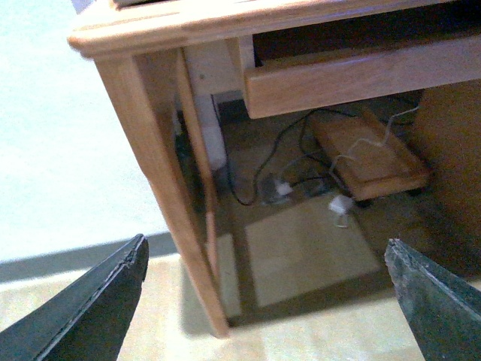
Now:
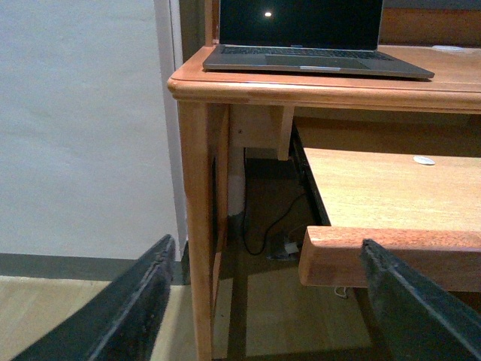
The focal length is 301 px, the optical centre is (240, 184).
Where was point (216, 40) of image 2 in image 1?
out of view
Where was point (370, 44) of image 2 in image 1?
out of view
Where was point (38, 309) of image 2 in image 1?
hidden
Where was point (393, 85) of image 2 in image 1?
out of view
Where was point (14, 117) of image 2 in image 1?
out of view
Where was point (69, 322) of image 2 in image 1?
on the gripper
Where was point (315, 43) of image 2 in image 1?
out of view
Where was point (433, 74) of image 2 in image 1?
out of view
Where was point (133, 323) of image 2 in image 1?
on the gripper
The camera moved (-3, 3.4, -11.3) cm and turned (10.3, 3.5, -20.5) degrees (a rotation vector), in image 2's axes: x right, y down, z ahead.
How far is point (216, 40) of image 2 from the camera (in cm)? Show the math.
Same point in image 1: out of view, so can't triangulate
Estimated depth ≈ 60.3 cm
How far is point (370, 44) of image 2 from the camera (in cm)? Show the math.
Same point in image 1: out of view, so can't triangulate
Estimated depth ≈ 53.9 cm
